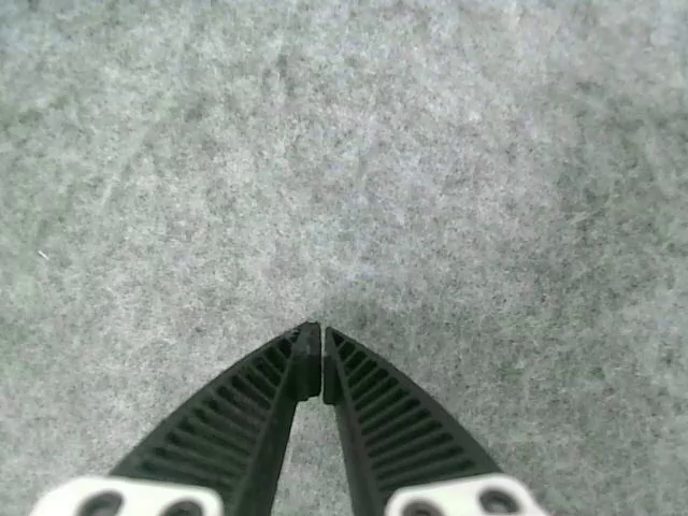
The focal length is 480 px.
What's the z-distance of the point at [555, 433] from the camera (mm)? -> Roughly 136 mm from the viewpoint.
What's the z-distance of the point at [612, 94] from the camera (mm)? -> Roughly 144 mm from the viewpoint.
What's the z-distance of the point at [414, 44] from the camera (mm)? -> Roughly 144 mm from the viewpoint.
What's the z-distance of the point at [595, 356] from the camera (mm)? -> Roughly 138 mm from the viewpoint.
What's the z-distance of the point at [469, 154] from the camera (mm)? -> Roughly 142 mm from the viewpoint.
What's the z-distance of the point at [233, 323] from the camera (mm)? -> Roughly 137 mm from the viewpoint.
